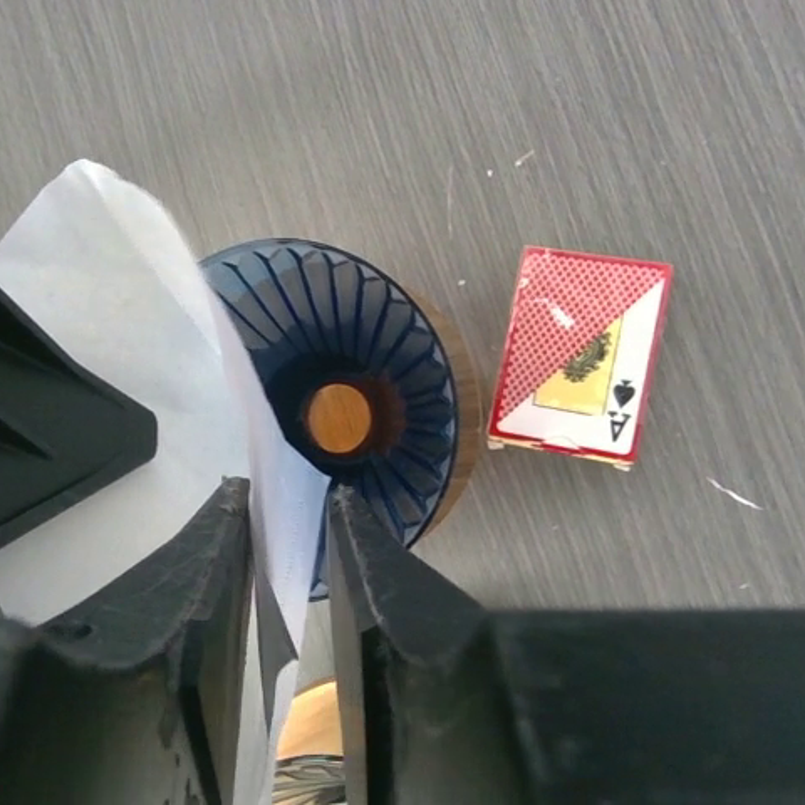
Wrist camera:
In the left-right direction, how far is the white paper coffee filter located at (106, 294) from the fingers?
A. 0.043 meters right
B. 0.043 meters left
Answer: B
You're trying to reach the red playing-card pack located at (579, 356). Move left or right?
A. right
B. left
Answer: A
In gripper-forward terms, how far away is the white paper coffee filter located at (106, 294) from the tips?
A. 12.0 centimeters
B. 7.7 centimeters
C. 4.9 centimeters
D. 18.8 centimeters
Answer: C
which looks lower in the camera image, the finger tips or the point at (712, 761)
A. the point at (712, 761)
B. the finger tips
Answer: A
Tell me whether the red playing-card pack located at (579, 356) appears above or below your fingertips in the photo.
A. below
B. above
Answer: B
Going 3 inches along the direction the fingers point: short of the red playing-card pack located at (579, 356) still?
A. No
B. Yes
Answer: B
